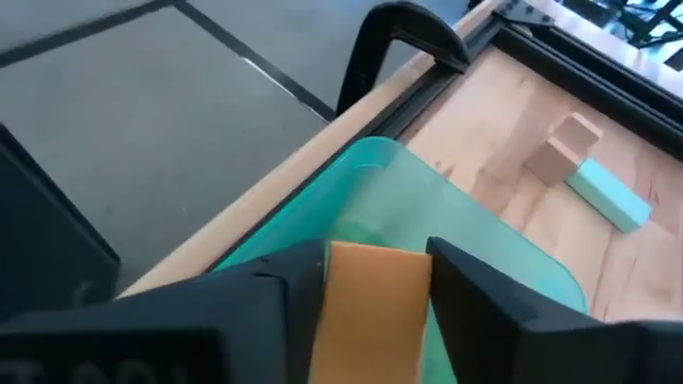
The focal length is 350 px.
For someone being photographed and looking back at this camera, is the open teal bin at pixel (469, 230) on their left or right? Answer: Left.
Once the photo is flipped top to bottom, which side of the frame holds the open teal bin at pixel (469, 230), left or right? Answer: Right.
